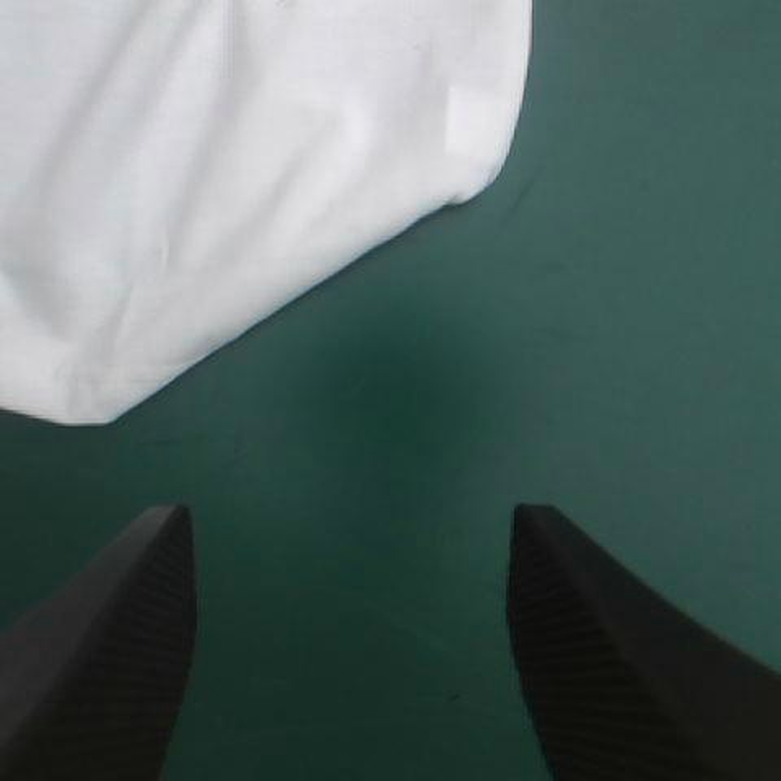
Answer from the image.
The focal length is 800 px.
[INFO] EE-frame delta to the cloth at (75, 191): 8.7 centimeters to the left / 3.0 centimeters up / 16.1 centimeters forward
